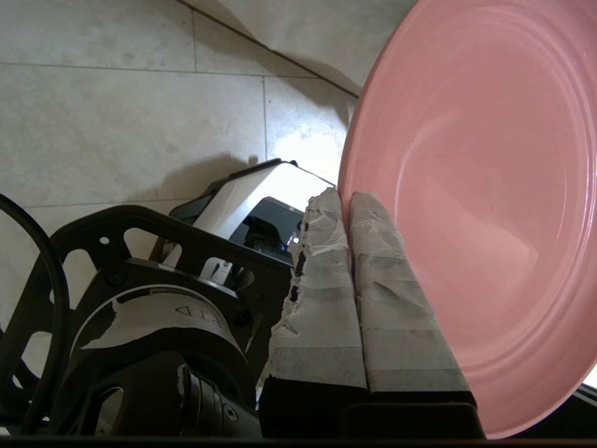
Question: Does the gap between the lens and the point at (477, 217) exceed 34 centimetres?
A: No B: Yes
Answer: A

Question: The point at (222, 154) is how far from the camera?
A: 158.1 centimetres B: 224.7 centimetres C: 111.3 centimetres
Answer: C

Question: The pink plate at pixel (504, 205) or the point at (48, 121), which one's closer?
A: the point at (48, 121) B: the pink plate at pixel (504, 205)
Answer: B

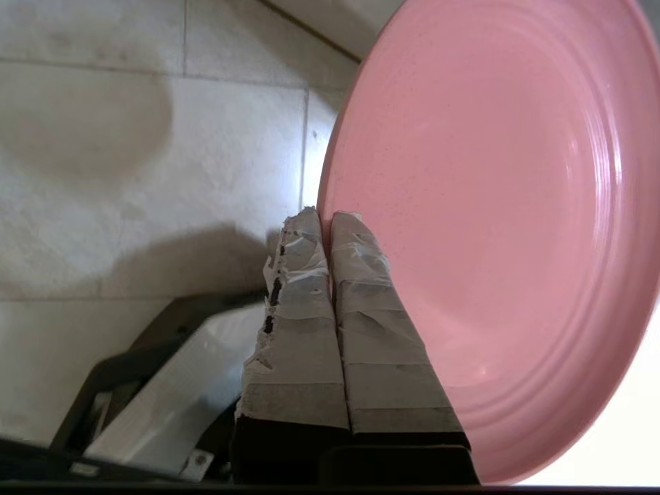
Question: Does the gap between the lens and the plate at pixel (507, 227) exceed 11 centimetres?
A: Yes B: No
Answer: A

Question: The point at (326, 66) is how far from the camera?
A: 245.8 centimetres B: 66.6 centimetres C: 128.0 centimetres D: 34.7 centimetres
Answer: B

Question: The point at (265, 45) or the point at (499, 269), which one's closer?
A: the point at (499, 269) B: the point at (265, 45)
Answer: A

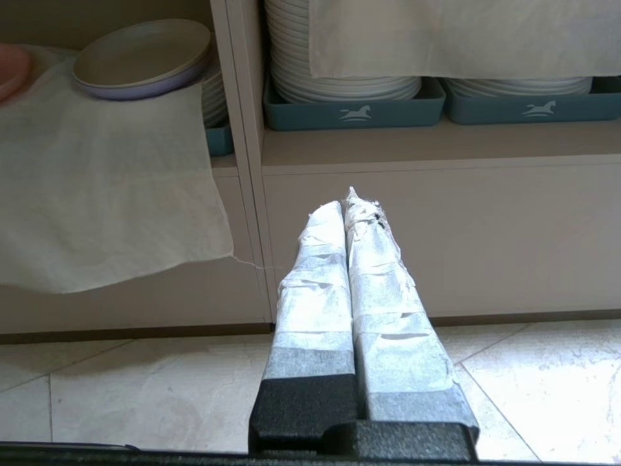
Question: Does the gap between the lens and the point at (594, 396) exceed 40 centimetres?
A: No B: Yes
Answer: B

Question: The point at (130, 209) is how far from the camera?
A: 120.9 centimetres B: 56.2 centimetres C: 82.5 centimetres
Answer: B

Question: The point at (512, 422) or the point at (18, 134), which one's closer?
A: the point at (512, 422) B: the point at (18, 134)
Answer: B

